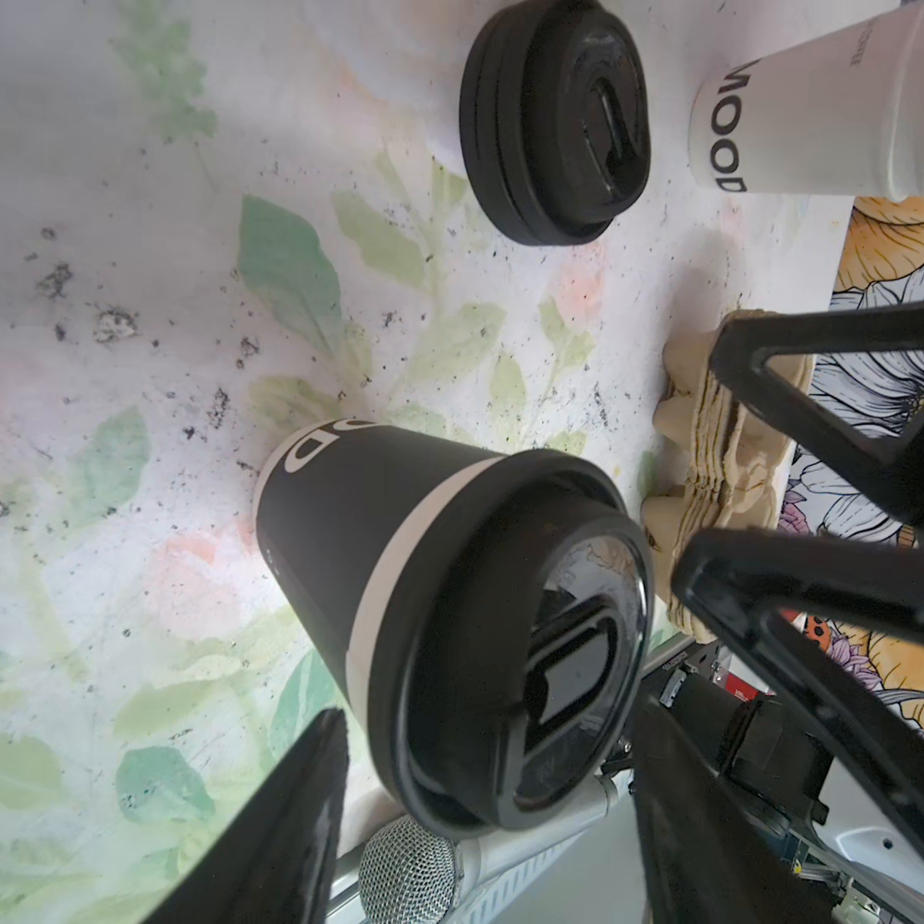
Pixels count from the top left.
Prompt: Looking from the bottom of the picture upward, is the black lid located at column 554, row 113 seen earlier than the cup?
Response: no

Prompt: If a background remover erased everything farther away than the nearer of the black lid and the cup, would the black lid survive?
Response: no

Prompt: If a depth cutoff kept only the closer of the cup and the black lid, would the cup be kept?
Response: yes

